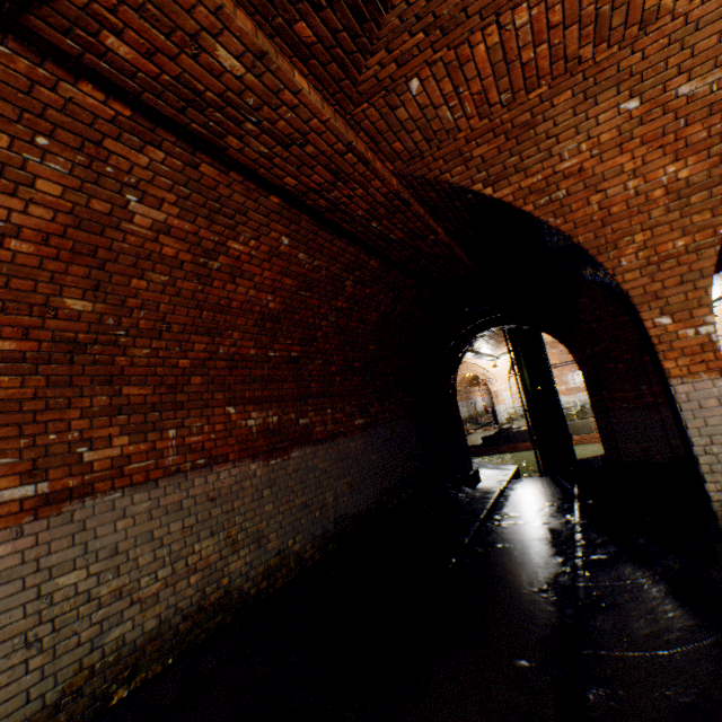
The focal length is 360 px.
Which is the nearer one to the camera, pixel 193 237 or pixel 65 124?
pixel 65 124

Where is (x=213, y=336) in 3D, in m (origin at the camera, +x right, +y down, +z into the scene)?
(-1.69, -0.28, 4.15)

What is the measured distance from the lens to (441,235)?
484 centimetres

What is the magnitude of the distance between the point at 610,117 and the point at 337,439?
17.5ft

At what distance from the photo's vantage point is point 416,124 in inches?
118

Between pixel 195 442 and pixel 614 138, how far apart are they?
509cm

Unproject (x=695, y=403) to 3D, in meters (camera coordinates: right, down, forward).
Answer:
(3.47, 0.44, 3.75)

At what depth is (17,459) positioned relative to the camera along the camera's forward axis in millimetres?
2732

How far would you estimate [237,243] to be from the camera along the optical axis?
3.75m

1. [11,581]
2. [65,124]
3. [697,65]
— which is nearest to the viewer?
[65,124]

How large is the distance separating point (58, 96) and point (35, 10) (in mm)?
516

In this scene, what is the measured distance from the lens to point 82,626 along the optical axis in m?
2.86

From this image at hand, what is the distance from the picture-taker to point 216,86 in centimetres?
224

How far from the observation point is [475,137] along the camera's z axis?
3.25m

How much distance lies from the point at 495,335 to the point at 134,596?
14.8 metres

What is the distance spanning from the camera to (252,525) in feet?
14.4

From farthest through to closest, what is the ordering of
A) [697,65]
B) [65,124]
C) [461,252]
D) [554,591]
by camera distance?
[461,252], [554,591], [697,65], [65,124]

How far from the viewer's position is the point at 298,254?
440 cm

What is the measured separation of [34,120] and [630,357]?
32.4 feet

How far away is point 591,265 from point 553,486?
6.75 m

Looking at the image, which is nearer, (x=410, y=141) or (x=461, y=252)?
(x=410, y=141)

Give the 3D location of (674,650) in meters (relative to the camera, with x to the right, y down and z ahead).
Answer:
(2.58, 2.38, 2.97)

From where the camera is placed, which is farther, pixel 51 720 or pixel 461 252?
pixel 461 252
